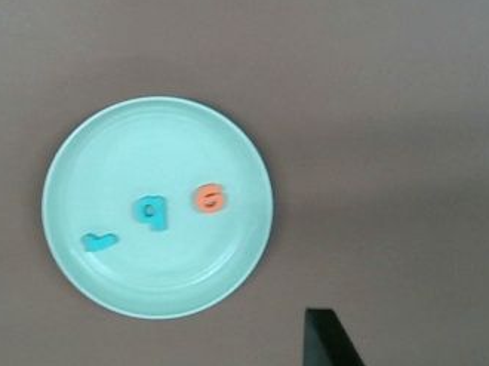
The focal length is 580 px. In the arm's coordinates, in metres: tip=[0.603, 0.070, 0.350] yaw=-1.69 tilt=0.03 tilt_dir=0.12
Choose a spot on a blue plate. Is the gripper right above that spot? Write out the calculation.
Blue plate: at (160, 202)
Going straight down, the gripper lands at: (165, 144)
Offset right in the picture ≈ -0.005 m
Offset up in the picture ≈ -0.051 m
Picture right, in the arm's axes = (cos(yaw), sin(yaw)) = (cos(-1.69), sin(-1.69)) = (-0.119, -0.993)
Picture up, in the arm's axes = (-sin(yaw), cos(yaw)) = (0.993, -0.119)
Move = offset right * picture right + offset up * picture up = -0.005 * (-0.119, -0.993) + (-0.051) * (0.993, -0.119) = (-0.050, 0.011) m
Goal = tip + move = (0.603, 0.070) + (-0.050, 0.011) = (0.553, 0.081) m
Distance to move = sqrt((-0.050)^2 + 0.011^2) = 0.051 m
Lined up (within 0.02 m)? 0.051 >= 0.02, so no
